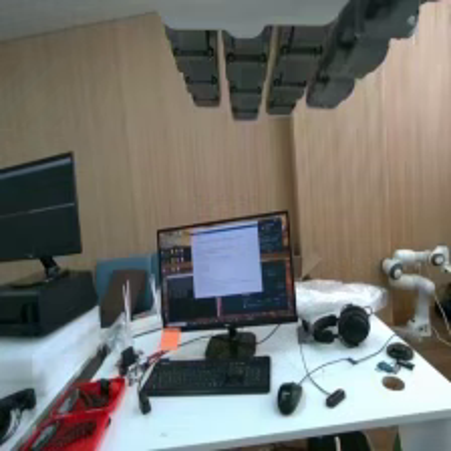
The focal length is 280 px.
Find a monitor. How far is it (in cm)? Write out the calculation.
Pixel: (230, 274)
Edges: (161, 287), (292, 277)
Size in the image = √((292 - 161)² + (287 - 277)²) = 131 px
True size ≈ 52.1 cm
Depth = focal length × true size / size in the image = 280 × 52.1 / 131 = 111.4 cm
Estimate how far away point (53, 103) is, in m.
2.890
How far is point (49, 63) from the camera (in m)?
2.881
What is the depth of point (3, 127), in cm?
294.1
